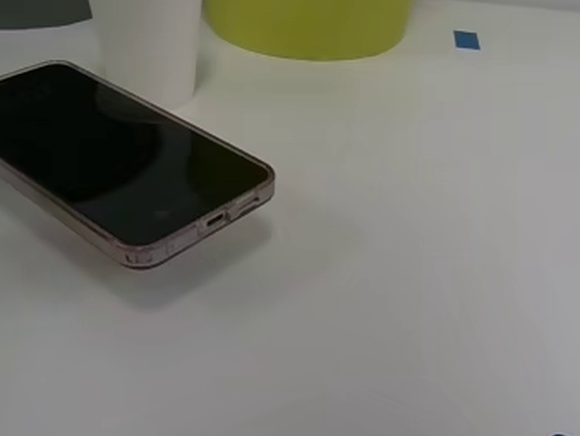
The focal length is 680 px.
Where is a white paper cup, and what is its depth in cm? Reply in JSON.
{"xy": [145, 9], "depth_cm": 35.7}
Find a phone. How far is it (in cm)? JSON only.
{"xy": [139, 184], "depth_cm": 27.2}
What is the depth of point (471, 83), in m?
0.472
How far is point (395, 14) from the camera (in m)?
0.492
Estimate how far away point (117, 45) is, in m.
0.375
